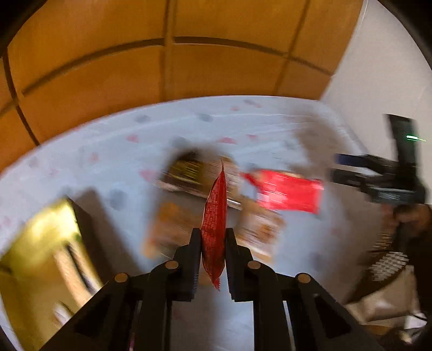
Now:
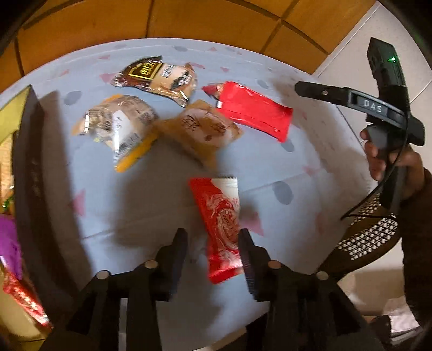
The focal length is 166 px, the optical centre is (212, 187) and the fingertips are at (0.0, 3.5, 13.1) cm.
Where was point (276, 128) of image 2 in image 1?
[309, 204]
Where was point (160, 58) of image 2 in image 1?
[198, 149]
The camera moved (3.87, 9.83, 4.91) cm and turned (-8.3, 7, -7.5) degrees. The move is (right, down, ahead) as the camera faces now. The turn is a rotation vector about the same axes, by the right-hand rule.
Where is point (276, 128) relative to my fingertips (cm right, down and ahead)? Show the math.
In image 1: (309, 204)
Lens distortion: too large to triangulate
Depth by eye ≈ 22.3 cm
Right of the camera ≈ 9.4 cm
Down from the camera ≈ -8.8 cm
From the fingertips = (right, down, depth) − fingertips = (9.4, -8.8, 22.3) − (0.0, 3.5, 13.1) = (9.4, -12.3, 9.2) cm
Between the fingers? no
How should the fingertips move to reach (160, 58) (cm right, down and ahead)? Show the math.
In image 1: (198, 149)
Lens distortion: too large to triangulate
Depth by eye ≈ 18.5 cm
Right of the camera ≈ -7.8 cm
Down from the camera ≈ -19.3 cm
From the fingertips = (right, down, depth) − fingertips = (-7.8, -19.3, 18.5) − (0.0, 3.5, 13.1) = (-7.8, -22.8, 5.4) cm
Between the fingers? no
